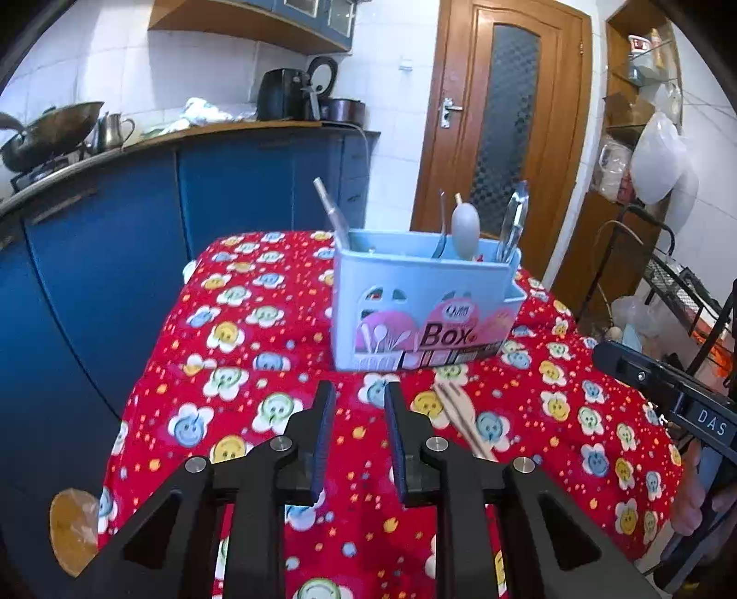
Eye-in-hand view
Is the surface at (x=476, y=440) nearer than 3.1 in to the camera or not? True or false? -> False
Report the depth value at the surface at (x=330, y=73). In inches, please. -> 46.1
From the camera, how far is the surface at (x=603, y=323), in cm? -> 50.6
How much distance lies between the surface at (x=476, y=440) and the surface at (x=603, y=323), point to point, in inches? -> 23.2
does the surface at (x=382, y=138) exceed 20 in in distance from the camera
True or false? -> True
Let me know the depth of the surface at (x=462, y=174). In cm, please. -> 133.1
